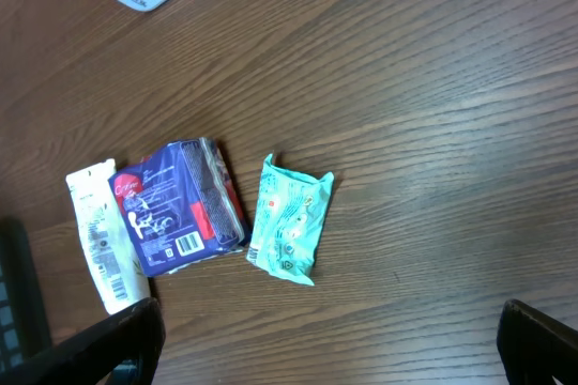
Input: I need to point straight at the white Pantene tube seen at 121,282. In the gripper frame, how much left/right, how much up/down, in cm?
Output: left 25.3, down 20.4
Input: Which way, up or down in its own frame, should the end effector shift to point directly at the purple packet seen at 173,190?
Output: down
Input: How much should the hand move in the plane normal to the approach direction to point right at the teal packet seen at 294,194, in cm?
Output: left 3.3, down 6.7
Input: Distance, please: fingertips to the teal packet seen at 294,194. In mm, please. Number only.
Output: 235
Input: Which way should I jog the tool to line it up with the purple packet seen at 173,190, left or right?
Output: left
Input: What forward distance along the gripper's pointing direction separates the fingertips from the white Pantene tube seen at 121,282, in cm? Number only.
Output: 26.1
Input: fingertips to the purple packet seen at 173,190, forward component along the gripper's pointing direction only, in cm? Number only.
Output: 23.8
